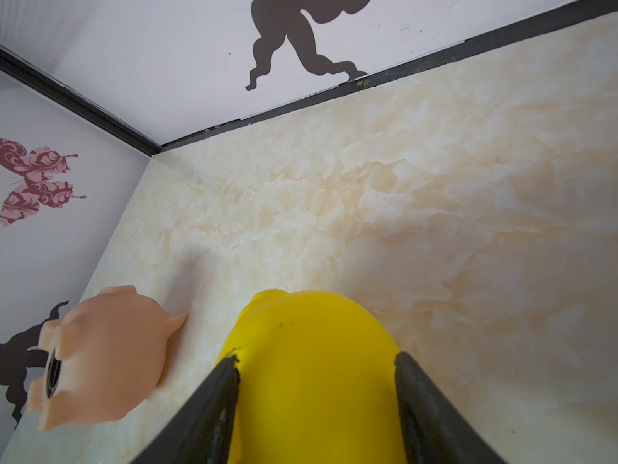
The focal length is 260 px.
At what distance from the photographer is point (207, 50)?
370mm

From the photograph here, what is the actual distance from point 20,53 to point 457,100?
81.0 cm

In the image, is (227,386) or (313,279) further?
(313,279)

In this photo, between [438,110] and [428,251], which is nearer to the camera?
[428,251]

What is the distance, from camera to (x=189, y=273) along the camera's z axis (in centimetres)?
35.6

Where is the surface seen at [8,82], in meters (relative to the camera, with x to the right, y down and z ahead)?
(-0.619, -0.288, 0.540)

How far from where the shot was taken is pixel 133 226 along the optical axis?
1.864 feet

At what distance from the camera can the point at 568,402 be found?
4.49 inches

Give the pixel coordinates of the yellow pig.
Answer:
(307, 321)

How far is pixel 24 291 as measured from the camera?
0.591 metres

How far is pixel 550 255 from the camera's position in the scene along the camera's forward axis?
0.134m

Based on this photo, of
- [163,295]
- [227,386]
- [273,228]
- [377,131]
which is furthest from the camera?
[163,295]

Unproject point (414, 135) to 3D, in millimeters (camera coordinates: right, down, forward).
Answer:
(89, -76, 213)

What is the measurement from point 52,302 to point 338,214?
754 mm

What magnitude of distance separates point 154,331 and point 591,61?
0.410m

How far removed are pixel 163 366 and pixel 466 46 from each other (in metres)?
0.437

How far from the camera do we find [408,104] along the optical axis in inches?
9.00

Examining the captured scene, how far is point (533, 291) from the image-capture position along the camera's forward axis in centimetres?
13.4
